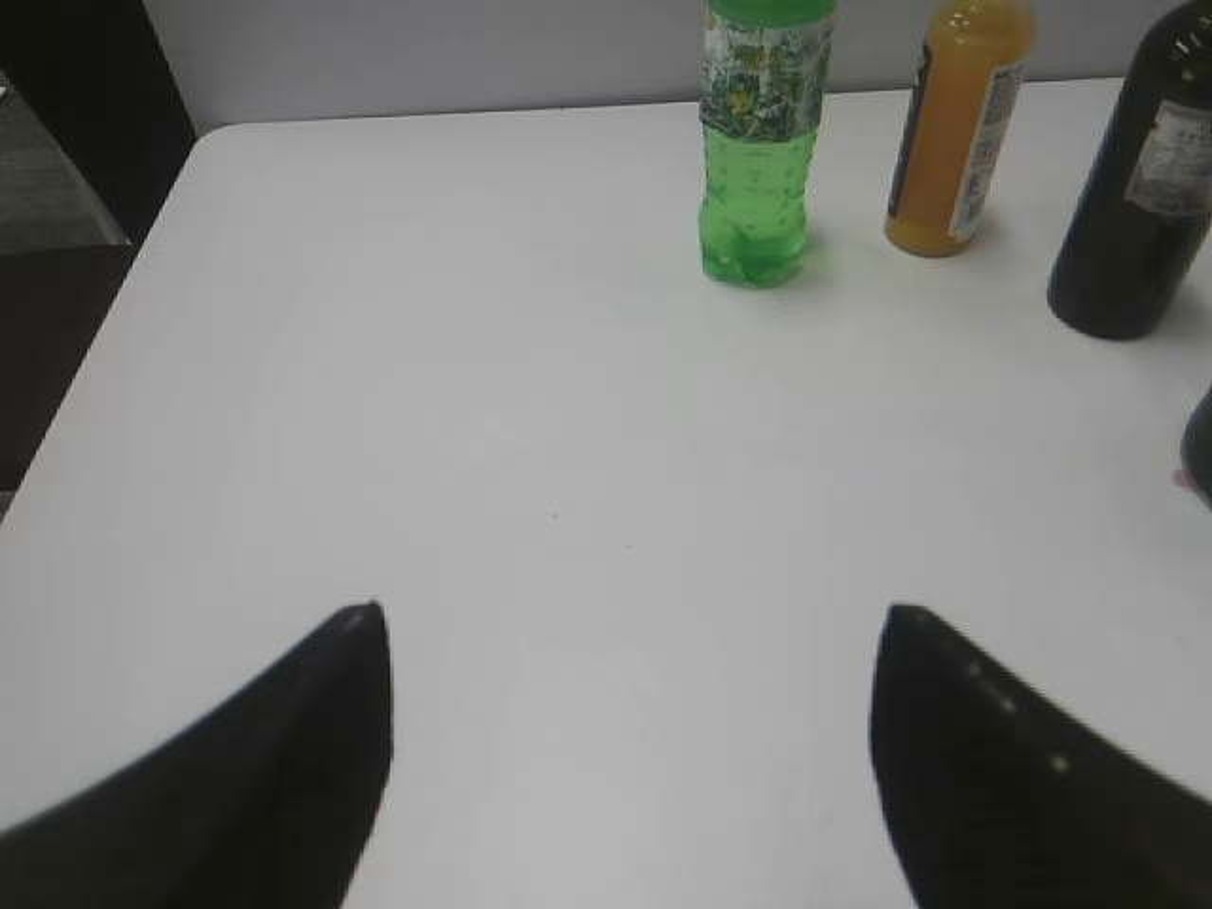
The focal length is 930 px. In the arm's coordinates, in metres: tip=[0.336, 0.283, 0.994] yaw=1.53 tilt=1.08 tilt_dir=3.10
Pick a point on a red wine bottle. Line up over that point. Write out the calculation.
Red wine bottle: at (1142, 218)
Where the gripper would land: below the image
Offset right in the image ≈ 0.239 m
Offset up in the image ≈ 0.303 m
Image right, in the arm's axes = (cos(yaw), sin(yaw)) = (cos(1.53), sin(1.53)) = (0.041, 0.999)
Image up, in the arm's axes = (-sin(yaw), cos(yaw)) = (-0.999, 0.041)
Move = offset right * image right + offset up * image up = 0.239 * (0.041, 0.999) + 0.303 * (-0.999, 0.041) = (-0.293, 0.251) m
Target = tip + move = (0.336, 0.283) + (-0.293, 0.251) = (0.043, 0.534) m
Distance to move = sqrt((-0.293)^2 + 0.251^2) = 0.386 m
Lined up to begin with (within 0.02 m)? 0.386 >= 0.02, so no
